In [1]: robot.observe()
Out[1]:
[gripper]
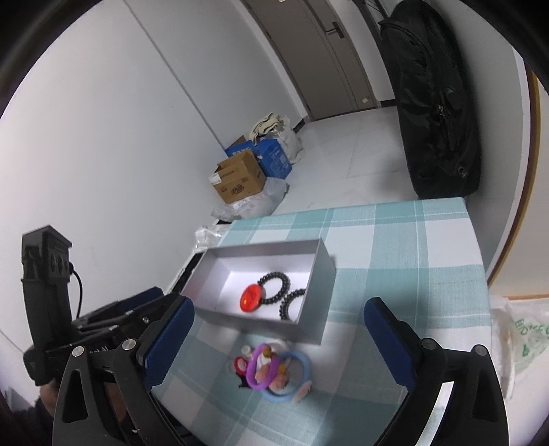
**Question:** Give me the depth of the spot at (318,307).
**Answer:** 0.20 metres.

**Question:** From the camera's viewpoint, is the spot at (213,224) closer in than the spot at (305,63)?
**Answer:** Yes.

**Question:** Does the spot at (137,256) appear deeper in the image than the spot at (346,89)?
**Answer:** No.

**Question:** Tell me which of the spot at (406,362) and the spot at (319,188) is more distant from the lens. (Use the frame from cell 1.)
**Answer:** The spot at (319,188).

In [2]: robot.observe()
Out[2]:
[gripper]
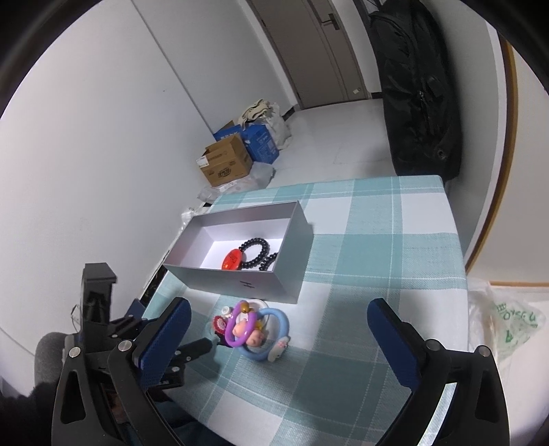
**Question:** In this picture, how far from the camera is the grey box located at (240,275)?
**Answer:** 0.20 metres.

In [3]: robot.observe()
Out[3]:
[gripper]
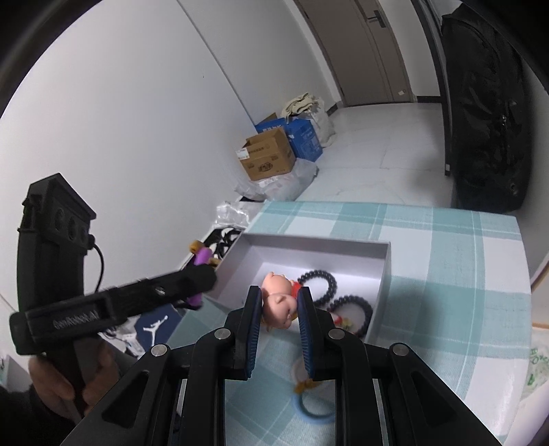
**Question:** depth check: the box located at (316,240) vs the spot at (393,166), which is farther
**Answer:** The spot at (393,166).

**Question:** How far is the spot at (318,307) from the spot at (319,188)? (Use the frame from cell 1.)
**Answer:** 1.09 metres.

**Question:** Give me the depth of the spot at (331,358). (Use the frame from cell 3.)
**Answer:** 0.07 metres.

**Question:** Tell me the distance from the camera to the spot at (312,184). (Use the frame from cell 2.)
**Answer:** 0.36 metres.

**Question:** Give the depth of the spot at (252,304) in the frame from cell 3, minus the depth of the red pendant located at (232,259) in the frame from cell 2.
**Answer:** -0.19 metres.

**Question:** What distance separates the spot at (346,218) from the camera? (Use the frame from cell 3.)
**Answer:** 0.30 metres.

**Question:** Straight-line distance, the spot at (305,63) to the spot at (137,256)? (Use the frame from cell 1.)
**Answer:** 2.42 metres.

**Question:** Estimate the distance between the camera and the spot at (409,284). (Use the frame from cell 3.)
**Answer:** 0.19 metres.

